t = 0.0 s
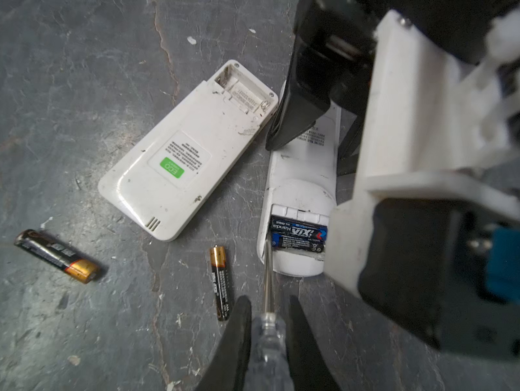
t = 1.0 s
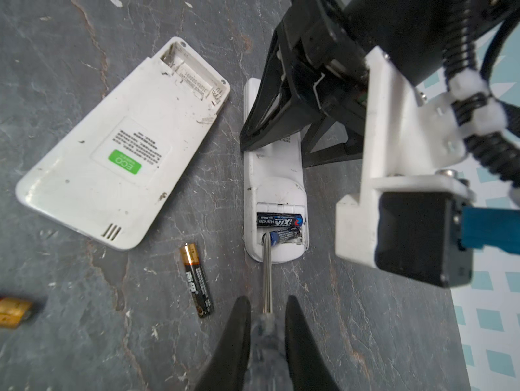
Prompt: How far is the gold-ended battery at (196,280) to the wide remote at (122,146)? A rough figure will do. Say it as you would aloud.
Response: Eight centimetres

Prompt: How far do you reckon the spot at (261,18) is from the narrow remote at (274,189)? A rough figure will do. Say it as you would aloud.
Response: Twenty centimetres

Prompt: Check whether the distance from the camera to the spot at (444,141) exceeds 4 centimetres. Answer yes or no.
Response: Yes

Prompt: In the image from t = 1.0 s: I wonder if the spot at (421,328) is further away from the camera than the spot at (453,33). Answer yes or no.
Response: Yes

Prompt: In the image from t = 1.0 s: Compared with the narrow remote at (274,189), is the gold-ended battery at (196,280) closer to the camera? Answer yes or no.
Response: Yes

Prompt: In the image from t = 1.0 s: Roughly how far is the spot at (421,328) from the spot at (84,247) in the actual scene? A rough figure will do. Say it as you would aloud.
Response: Forty centimetres

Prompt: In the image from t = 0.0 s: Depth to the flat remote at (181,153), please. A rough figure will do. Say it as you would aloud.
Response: Fifteen centimetres

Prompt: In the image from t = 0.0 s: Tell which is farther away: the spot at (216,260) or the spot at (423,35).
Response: The spot at (216,260)

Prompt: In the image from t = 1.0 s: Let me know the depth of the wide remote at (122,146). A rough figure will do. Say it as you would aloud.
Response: Twelve centimetres

